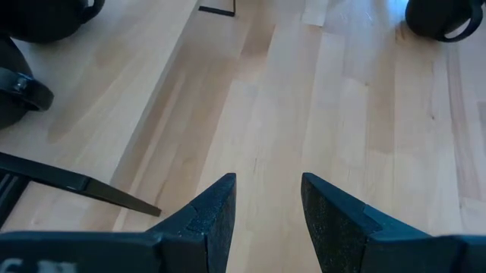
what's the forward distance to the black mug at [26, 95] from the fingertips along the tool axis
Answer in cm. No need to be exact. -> Still 10 cm.
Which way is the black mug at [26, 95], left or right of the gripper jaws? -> I'm going with left.
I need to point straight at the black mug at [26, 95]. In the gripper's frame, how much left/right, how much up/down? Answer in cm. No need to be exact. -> The gripper should go 18 cm left and 2 cm up.
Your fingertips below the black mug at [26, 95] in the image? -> Yes.
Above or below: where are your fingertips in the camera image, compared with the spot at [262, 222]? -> The fingertips appear above the spot at [262, 222] in the camera image.
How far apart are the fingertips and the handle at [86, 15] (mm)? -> Distance is 277 mm.
